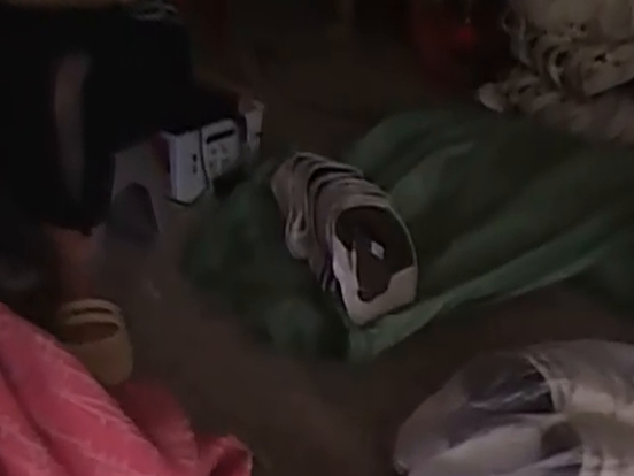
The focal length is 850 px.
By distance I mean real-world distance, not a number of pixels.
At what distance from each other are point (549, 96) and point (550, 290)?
1.429 feet

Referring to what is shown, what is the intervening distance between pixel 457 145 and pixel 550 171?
14.6cm

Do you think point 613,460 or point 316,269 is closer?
point 613,460

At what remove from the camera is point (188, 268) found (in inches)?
52.62

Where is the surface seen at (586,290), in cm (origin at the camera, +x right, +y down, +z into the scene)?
(37.1, 7.2, 116.0)

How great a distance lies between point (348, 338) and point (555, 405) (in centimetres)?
29.0

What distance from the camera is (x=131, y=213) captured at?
1405 mm

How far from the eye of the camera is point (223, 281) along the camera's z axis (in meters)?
1.29

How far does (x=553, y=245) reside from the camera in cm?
115.1

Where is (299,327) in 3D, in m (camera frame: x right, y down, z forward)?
(-0.025, 0.124, 1.184)

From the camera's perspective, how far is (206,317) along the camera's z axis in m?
1.29

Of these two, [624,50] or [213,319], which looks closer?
[213,319]

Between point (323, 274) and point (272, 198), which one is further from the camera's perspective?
point (272, 198)

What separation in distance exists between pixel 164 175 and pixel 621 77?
30.89 inches

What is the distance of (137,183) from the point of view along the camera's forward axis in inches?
54.85

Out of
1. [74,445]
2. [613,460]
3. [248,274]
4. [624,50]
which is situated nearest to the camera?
[74,445]

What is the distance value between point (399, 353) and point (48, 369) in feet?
2.74

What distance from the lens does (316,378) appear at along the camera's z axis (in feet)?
3.78

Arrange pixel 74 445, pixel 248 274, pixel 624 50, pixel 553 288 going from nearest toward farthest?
1. pixel 74 445
2. pixel 553 288
3. pixel 248 274
4. pixel 624 50

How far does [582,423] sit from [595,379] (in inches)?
3.81

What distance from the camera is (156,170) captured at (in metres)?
1.39

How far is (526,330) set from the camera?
3.461 feet

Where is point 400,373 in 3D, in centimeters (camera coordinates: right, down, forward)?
(10.6, 17.1, 107.5)
